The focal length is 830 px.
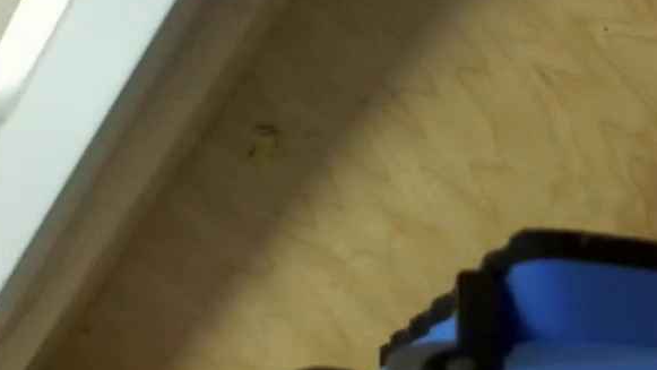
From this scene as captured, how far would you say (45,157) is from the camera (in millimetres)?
211

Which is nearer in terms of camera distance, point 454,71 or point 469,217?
point 454,71

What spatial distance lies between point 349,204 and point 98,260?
0.342 feet

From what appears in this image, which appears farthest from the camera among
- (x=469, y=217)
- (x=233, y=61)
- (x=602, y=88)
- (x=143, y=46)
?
(x=469, y=217)

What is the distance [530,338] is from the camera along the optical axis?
0.147 metres

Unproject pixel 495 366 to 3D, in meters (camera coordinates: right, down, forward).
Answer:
(0.025, 0.027, 0.123)

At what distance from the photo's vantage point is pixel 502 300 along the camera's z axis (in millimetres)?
154

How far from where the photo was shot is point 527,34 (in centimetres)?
29.6

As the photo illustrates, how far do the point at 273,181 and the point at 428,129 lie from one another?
67 millimetres

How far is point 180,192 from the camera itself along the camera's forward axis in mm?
353

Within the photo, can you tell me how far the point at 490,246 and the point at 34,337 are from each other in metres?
0.169

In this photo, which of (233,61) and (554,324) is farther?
(233,61)

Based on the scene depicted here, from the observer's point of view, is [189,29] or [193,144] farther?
[193,144]

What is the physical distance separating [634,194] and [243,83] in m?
0.157

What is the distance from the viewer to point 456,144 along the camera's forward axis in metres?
0.319

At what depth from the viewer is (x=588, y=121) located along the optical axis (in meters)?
0.304

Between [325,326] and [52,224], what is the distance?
6.51 inches

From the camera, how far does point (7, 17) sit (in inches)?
43.69

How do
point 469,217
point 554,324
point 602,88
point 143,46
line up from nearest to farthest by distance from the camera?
point 554,324, point 143,46, point 602,88, point 469,217

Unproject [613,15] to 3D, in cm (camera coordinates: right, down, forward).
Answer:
(10.1, -6.1, 28.7)

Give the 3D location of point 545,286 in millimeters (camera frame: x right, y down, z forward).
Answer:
(41, 19, 151)

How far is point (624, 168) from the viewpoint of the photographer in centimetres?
30.8

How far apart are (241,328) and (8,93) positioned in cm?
14.1
